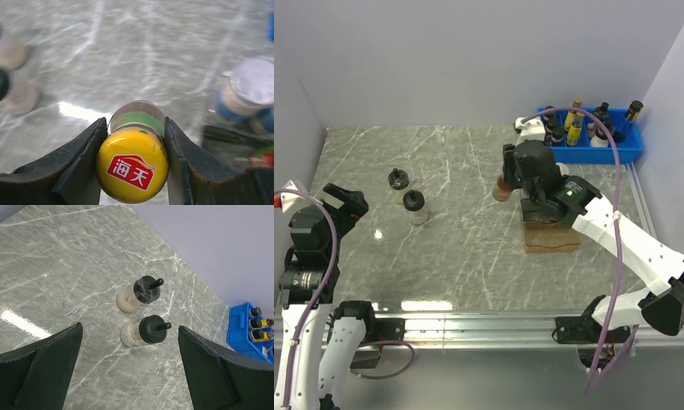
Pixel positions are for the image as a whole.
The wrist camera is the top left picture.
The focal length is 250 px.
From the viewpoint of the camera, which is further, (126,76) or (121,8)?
(121,8)

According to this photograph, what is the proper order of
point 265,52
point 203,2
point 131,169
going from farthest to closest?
point 203,2 > point 265,52 > point 131,169

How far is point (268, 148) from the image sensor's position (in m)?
0.348

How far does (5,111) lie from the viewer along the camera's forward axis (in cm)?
47.0

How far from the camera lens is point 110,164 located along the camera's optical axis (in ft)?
0.365

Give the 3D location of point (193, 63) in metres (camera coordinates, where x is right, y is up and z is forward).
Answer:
(0.104, 0.071, 0.451)

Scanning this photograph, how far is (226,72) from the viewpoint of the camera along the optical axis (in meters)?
0.441

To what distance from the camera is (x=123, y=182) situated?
0.112 m

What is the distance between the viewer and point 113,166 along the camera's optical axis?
0.364 feet

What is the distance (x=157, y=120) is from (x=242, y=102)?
175mm

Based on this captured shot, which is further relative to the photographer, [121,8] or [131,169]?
[121,8]

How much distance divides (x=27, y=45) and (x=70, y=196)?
484 mm

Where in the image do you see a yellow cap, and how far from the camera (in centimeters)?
(132,162), 11.0 centimeters

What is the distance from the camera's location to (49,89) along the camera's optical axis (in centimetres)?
46.9

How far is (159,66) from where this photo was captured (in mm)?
457

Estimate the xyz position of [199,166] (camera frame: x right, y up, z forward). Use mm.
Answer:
(20, -20, 79)

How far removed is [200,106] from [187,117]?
29mm

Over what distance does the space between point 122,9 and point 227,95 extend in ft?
0.951
